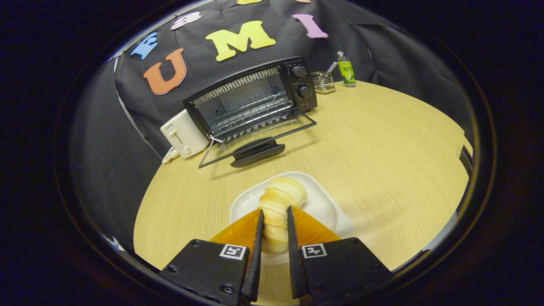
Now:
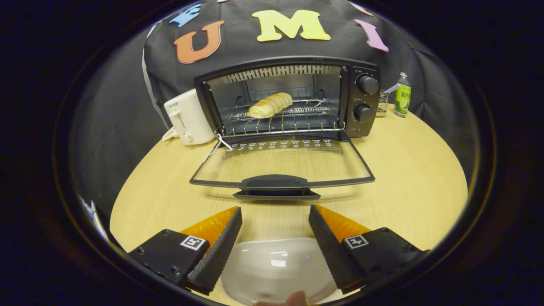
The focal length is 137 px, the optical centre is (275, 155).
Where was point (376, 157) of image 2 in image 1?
[328, 118]
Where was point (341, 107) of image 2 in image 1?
[288, 93]
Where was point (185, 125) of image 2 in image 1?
[182, 140]
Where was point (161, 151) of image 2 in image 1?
[164, 171]
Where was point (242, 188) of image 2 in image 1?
[234, 154]
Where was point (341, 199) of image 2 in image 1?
[305, 147]
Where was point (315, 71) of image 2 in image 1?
[264, 75]
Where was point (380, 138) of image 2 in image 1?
[333, 107]
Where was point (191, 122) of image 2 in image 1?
[186, 137]
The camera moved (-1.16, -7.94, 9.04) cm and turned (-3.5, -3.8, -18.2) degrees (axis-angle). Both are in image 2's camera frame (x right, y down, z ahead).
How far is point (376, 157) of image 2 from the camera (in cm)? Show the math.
In image 1: (328, 118)
Lens distortion: too large to triangulate
Depth by eye ≈ 21.1 cm
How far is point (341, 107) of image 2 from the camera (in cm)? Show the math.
In image 1: (288, 93)
Lens distortion: too large to triangulate
Depth by eye ≈ 21.7 cm
